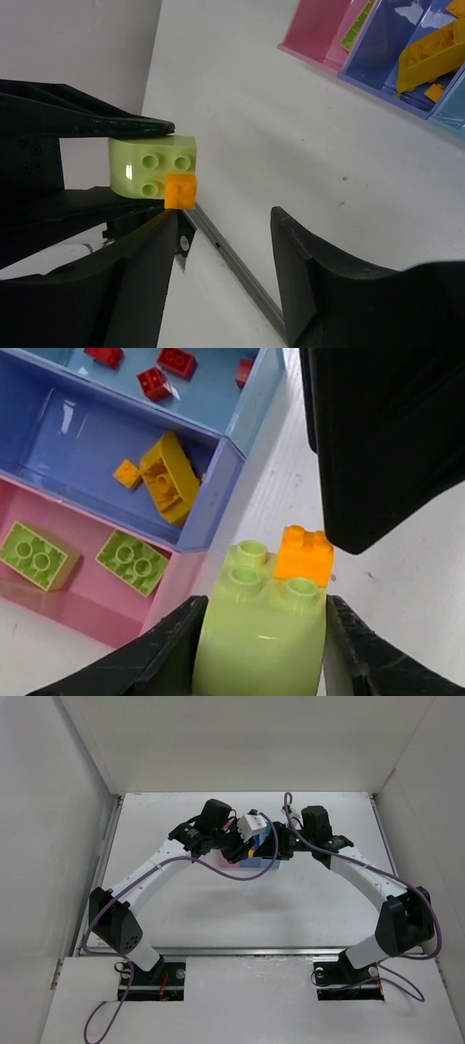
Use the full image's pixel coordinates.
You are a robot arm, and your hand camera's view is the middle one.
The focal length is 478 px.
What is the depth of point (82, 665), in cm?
36.9
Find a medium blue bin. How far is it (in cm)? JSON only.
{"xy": [71, 443], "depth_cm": 36.2}
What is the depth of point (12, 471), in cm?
31.8
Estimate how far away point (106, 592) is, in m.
0.363
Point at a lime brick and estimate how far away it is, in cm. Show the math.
Pixel: (259, 650)
Edge pixels: (206, 613), (323, 636)
Apparent size = sqrt((323 - 206)**2 + (636 - 613)**2) = 119 px
True size ~ 3.0 cm
Depth = focal length * true size / apparent size = 478 * 3.0 / 119 = 12.1 cm
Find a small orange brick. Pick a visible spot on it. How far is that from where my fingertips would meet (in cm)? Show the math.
Where the fingertips would meet: pixel (262, 605), depth ~ 14.9 cm
Small orange brick: pixel (304, 554), depth ~ 13.8 cm
Ahead = object depth - fingertip depth = 13.8 - 14.9 = -1.1 cm
Right of the fingertips ~ 1.3 cm
Down from the fingertips ~ -1.6 cm
Distance = sqrt(ahead**2 + right**2 + down**2) = sqrt((-1.1)**2 + 1.3**2 + (-1.6)**2) = 2.3 cm
